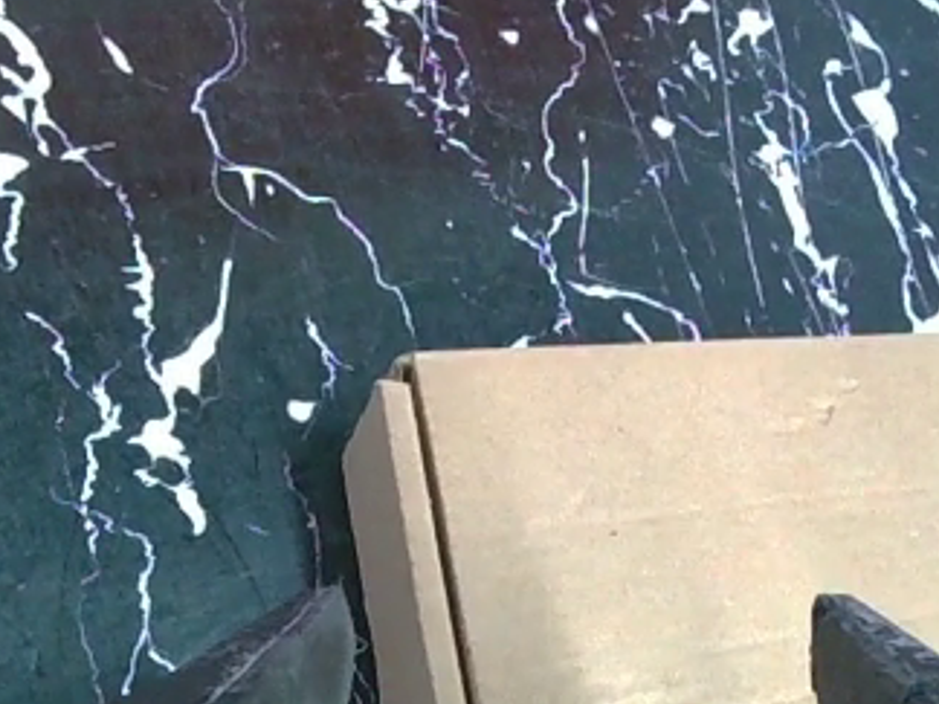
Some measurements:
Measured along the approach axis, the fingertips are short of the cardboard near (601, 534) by 4.8 centimeters.
